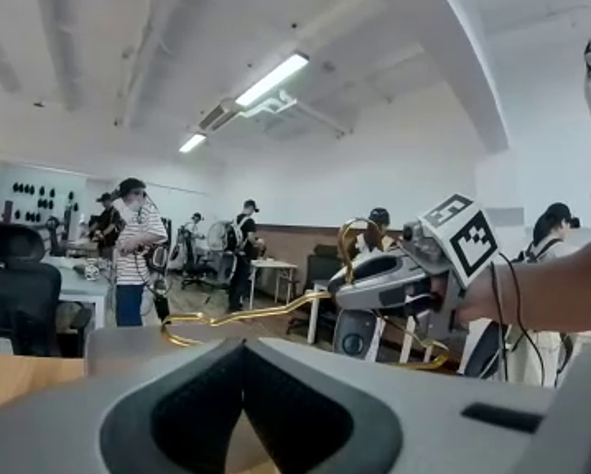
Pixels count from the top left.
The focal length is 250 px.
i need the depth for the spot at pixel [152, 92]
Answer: About 3.3 m.
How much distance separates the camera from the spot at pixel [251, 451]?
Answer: Depth: 0.4 m.
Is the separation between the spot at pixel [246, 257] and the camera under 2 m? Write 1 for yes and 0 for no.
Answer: 0
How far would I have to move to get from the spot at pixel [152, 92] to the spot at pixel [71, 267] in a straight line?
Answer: approx 3.4 m
